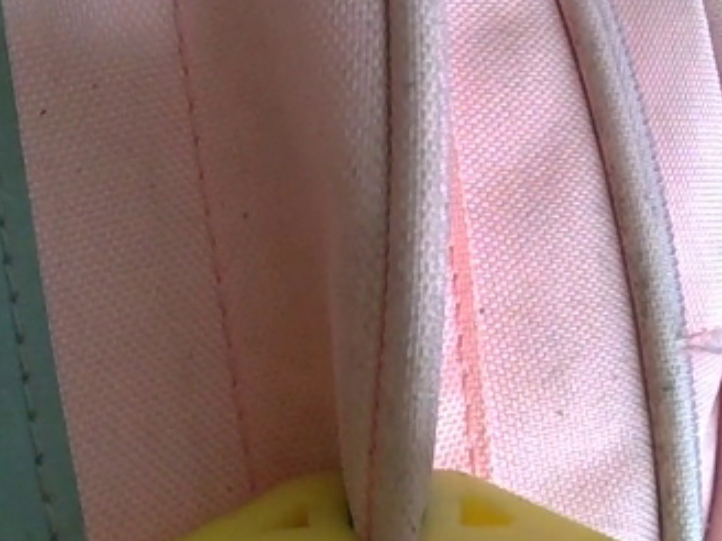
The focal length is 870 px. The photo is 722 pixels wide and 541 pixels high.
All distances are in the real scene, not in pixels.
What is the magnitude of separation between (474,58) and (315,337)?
42 mm

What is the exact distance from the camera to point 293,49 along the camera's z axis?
90mm

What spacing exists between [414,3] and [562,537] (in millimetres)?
52

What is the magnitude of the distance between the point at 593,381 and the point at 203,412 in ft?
0.172

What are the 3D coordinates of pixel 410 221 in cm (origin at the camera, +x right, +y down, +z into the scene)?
(0.5, -0.5, 8.4)

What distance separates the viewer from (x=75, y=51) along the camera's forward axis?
0.095 meters

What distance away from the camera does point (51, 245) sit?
0.094m

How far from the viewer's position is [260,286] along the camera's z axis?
9.9 cm

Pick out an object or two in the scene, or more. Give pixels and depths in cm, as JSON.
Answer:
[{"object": "bag", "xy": [260, 111], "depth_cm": 9.6}]

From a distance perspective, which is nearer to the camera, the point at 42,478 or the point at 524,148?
the point at 42,478

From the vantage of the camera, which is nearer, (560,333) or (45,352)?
(45,352)

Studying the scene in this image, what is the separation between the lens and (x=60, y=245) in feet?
0.309

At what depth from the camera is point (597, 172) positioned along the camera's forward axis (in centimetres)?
11.9

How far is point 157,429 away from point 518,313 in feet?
0.157

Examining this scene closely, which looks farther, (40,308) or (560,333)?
(560,333)

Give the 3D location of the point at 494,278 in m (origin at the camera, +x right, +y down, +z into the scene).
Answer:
(0.017, 0.001, 0.114)

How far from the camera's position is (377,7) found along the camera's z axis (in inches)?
3.38

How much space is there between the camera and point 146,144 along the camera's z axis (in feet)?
0.321
